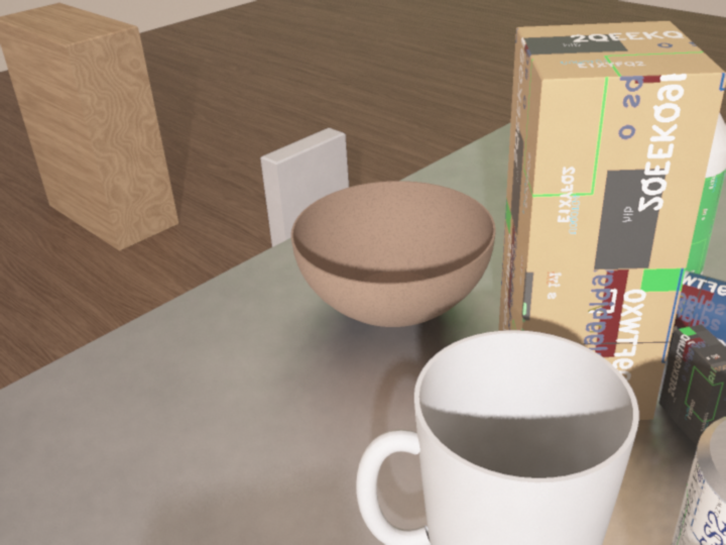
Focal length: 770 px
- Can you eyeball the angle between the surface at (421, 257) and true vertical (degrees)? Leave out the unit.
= 48
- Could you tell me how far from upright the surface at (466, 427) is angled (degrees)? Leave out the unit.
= 4
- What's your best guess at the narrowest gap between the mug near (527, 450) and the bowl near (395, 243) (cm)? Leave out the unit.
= 12.8
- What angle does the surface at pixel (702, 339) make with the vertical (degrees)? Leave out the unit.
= 90
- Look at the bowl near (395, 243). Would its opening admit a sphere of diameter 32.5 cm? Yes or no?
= No
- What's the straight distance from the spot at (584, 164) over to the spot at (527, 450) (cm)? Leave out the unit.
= 15.6
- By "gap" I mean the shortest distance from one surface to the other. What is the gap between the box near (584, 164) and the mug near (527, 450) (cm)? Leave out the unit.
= 5.8
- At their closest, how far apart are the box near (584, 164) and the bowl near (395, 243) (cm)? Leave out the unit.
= 1.4
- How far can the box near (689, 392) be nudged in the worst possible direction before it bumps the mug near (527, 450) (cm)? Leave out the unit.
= 10.3
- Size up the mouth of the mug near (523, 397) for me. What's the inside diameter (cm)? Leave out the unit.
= 9.4
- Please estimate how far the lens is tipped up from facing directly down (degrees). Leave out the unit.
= 57
